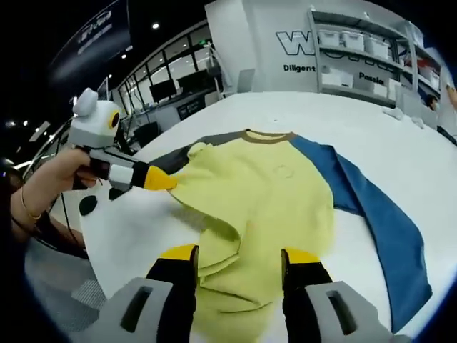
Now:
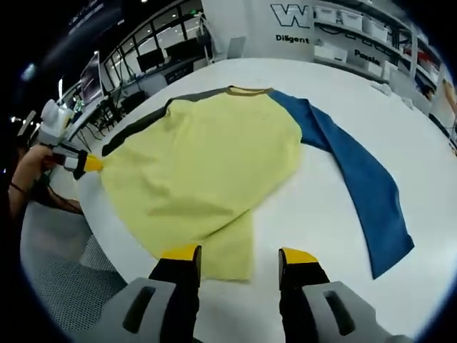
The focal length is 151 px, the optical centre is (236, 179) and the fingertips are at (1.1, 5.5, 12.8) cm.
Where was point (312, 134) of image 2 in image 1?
[342, 194]
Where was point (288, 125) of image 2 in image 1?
[316, 183]
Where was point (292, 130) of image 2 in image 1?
[321, 190]
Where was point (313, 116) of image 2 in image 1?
[342, 169]
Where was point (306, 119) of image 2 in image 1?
[334, 173]
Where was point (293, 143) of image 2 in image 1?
[325, 209]
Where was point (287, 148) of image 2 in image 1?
[318, 217]
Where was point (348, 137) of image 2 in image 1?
[378, 191]
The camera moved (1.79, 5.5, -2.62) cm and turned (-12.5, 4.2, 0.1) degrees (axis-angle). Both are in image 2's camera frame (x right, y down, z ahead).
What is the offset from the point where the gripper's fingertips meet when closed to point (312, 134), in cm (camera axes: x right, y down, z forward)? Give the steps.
Same point in image 1: (342, 194)
Lens distortion: too large to triangulate
Depth by eye: about 21.9 cm
Right of the camera: about 12.4 cm
Down from the camera: about -7.4 cm
From the fingertips = (right, down, depth) - fingertips = (12.4, -7.4, 21.9) - (1.1, 5.5, 12.8) = (11.3, -12.9, 9.1) cm
Would closing now pinch that exact spot? no
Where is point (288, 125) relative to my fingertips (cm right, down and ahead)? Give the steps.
Same point in image 1: (316, 183)
Lens distortion: too large to triangulate
Depth by eye: about 23.9 cm
Right of the camera: about 8.9 cm
Down from the camera: about -9.4 cm
From the fingertips = (right, down, depth) - fingertips = (8.9, -9.4, 23.9) - (1.1, 5.5, 12.8) = (7.8, -14.9, 11.1) cm
Would closing now pinch that exact spot? no
